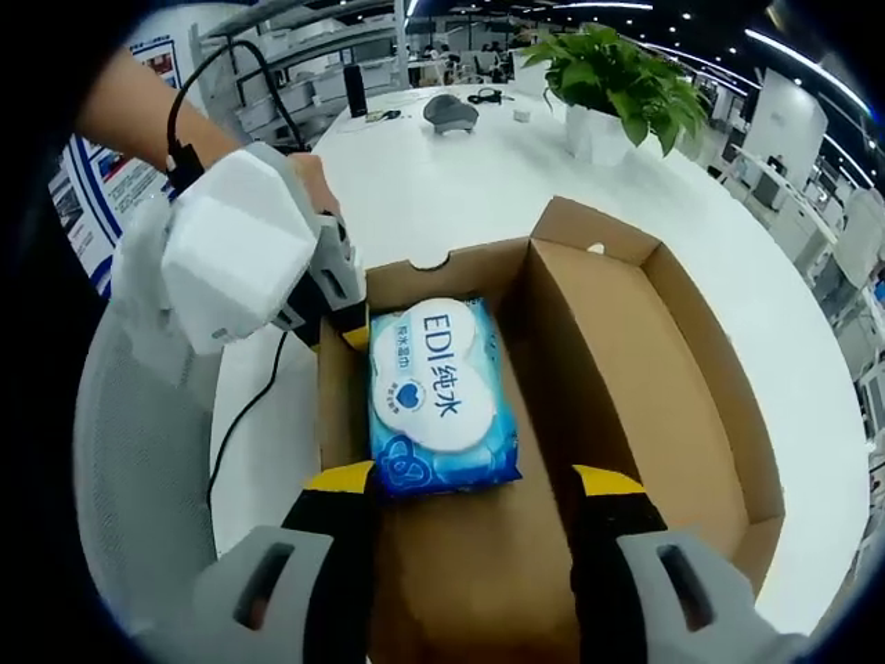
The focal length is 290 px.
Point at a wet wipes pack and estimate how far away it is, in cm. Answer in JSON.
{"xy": [440, 418], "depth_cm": 16.3}
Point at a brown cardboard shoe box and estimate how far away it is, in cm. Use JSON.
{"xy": [625, 381], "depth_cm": 14.9}
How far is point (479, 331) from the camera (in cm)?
20.1
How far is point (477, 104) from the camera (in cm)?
76.8
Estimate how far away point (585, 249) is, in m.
0.225
